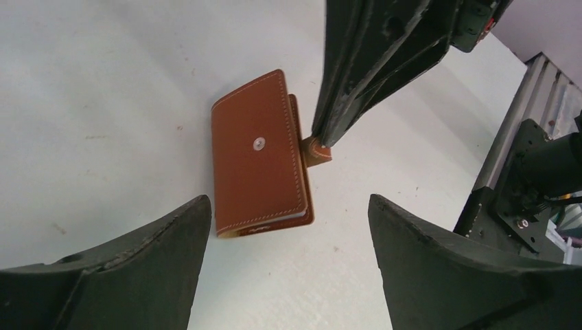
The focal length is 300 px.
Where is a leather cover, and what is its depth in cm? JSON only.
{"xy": [261, 183], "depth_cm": 18.9}
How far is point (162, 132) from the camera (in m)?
0.232
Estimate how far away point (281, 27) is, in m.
0.325
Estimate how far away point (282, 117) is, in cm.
19.5
